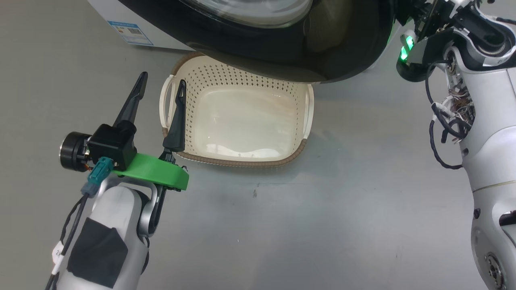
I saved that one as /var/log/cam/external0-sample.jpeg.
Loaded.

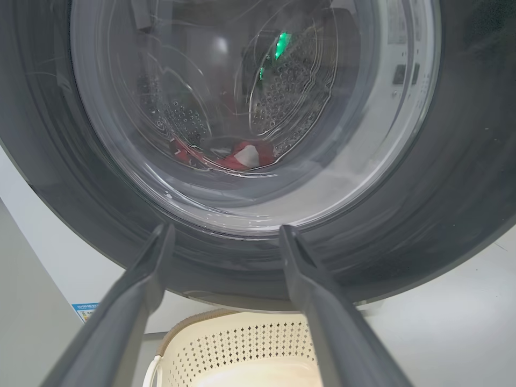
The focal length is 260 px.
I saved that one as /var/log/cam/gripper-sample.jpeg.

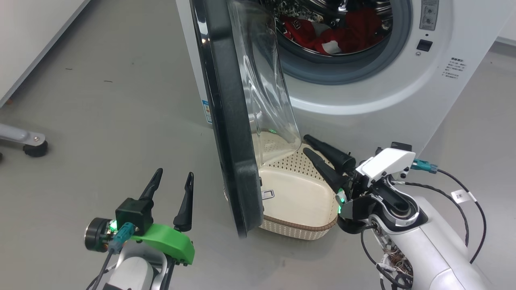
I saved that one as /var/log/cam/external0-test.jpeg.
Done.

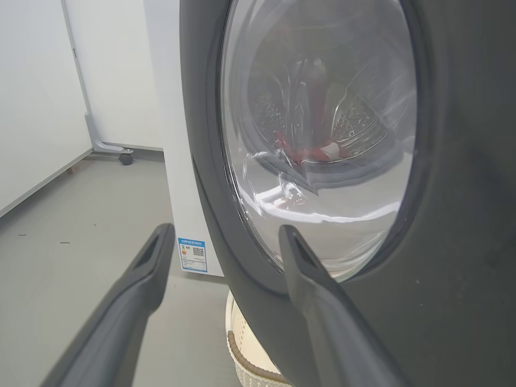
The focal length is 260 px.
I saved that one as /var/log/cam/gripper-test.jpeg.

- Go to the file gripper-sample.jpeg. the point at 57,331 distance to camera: 0.401 m
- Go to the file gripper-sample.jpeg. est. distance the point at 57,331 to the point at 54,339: 0.014 m
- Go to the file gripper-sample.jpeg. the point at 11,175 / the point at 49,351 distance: 0.313 m
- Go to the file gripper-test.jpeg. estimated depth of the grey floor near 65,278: 0.502 m
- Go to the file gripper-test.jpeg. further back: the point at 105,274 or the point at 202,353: the point at 105,274
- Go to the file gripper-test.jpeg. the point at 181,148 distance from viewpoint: 0.439 m
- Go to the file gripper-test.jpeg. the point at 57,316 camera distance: 0.439 m
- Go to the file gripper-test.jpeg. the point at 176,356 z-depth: 0.451 m
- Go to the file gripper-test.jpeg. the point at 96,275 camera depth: 0.530 m
